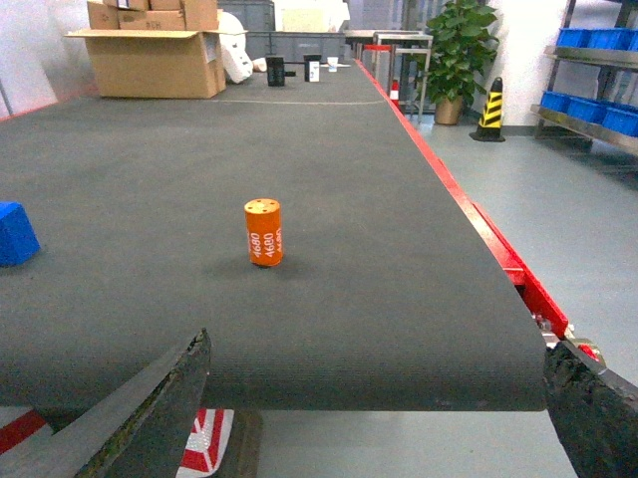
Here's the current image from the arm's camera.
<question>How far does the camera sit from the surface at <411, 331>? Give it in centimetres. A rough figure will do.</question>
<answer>Approximately 43 centimetres.</answer>
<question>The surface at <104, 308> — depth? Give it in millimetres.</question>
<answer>Approximately 457 millimetres.</answer>
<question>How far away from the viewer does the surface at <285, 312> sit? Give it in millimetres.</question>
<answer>Approximately 455 millimetres.</answer>
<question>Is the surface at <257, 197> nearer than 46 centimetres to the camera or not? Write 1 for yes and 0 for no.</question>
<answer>0</answer>
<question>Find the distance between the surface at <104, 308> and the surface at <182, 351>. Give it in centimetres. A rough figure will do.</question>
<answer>Approximately 43 centimetres.</answer>
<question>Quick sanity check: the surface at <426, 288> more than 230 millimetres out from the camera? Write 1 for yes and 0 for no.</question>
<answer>1</answer>
